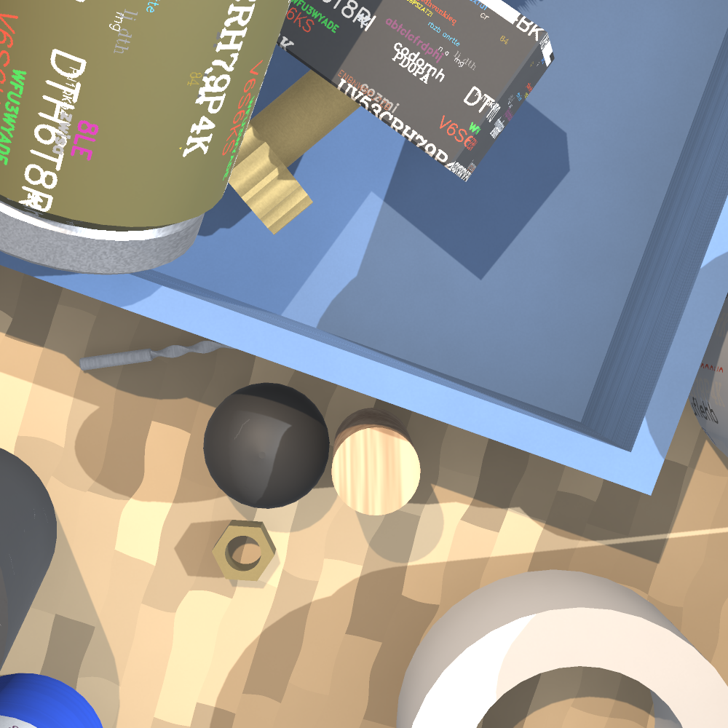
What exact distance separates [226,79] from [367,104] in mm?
55

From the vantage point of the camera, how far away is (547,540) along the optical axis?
410 millimetres

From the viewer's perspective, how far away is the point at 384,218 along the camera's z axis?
398 mm

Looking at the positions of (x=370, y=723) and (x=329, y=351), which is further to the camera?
(x=370, y=723)

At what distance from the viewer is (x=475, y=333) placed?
1.316ft

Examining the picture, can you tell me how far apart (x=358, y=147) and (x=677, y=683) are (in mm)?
209

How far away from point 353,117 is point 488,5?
9.1 centimetres

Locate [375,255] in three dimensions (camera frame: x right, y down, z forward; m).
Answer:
(0.004, -0.038, 0.399)

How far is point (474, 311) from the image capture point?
0.401m

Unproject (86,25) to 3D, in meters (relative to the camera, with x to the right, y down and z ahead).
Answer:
(-0.063, -0.077, 0.257)

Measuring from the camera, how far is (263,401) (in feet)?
1.213

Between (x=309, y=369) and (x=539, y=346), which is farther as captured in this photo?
(x=539, y=346)

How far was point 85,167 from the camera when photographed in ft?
0.915

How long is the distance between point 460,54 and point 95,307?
0.164 meters

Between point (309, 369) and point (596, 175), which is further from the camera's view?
point (596, 175)

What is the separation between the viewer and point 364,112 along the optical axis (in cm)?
39.5

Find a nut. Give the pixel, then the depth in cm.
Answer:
[237, 568], 40.1 cm

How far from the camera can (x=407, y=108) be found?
32.1cm
